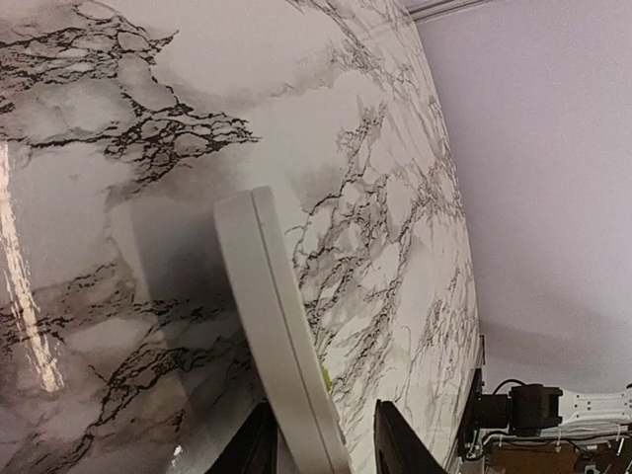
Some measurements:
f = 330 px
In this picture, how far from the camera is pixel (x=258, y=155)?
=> roughly 138 mm
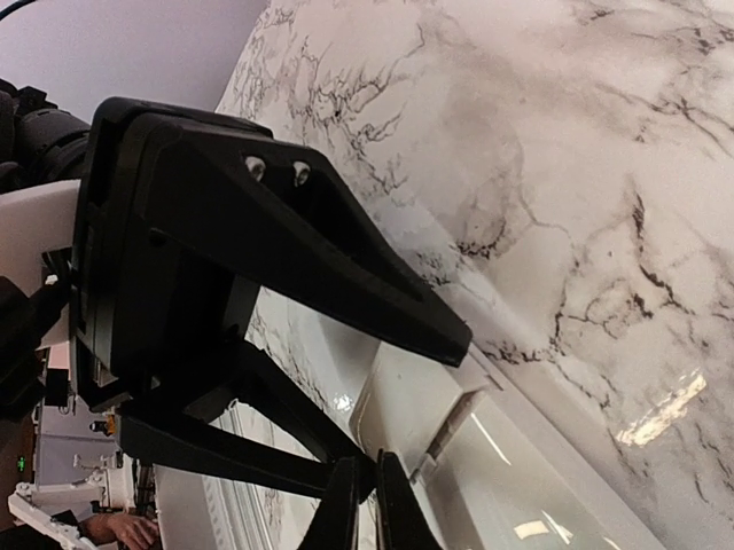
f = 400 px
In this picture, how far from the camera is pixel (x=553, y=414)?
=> roughly 88 mm
